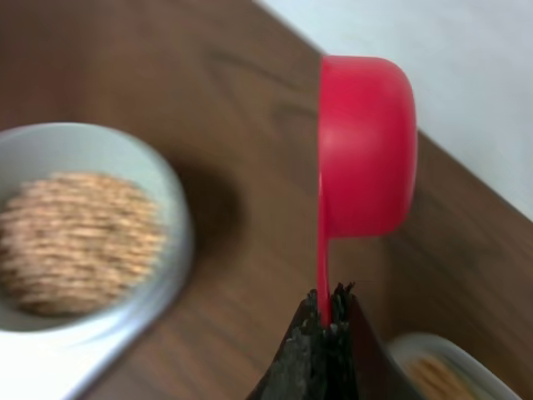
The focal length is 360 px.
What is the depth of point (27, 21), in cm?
33.2
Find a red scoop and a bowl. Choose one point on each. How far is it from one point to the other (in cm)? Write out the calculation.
Red scoop: pixel (365, 118), depth ≈ 9.5 cm
Bowl: pixel (18, 156), depth ≈ 21.3 cm
Offset in the image plane ≈ 19.2 cm
Depth offset = 21.3 - 9.5 = 11.8 cm
Distance = sqrt(offset in the image plane^2 + depth offset^2) = sqrt(19.2^2 + 11.8^2) = 22.5 cm
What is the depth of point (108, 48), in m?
0.345
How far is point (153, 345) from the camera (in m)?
0.256
